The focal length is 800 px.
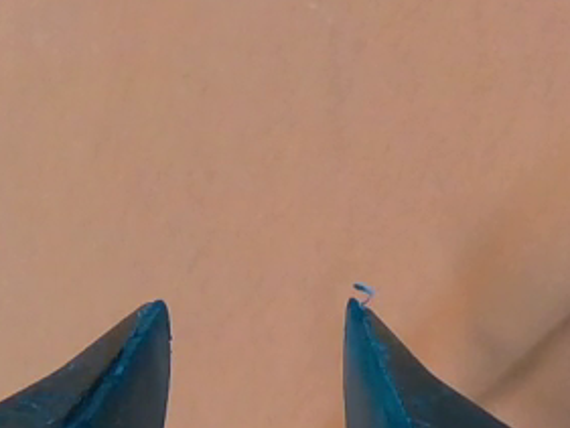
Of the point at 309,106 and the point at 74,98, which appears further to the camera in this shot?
the point at 74,98

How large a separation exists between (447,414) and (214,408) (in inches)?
7.18

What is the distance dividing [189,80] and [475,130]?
0.090 m

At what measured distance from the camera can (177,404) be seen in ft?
0.881

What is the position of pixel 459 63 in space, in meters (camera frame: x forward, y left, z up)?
(0.228, -0.050, 0.043)

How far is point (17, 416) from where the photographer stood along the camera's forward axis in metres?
0.092

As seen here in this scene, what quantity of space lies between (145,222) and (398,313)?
0.289ft

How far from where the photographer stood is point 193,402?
26.7cm

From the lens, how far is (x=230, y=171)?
253 mm

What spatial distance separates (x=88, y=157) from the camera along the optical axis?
0.268m

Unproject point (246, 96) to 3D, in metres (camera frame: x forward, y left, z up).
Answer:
(0.249, 0.012, 0.036)

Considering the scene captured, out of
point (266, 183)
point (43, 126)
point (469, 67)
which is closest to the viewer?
point (469, 67)

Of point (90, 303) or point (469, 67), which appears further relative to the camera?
point (90, 303)

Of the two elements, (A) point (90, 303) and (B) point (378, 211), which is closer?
(B) point (378, 211)

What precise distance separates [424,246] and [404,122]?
0.122 feet

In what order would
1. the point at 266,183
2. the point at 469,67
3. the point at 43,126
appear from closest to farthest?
the point at 469,67 → the point at 266,183 → the point at 43,126

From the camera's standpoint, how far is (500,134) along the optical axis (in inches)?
8.95

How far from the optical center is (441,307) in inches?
9.37

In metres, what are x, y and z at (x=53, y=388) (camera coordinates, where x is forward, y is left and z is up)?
(0.102, 0.030, -0.022)

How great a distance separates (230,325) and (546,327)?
98 mm

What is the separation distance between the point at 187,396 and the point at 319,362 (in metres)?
0.049

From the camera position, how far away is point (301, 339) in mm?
252

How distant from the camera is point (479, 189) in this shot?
0.231 m
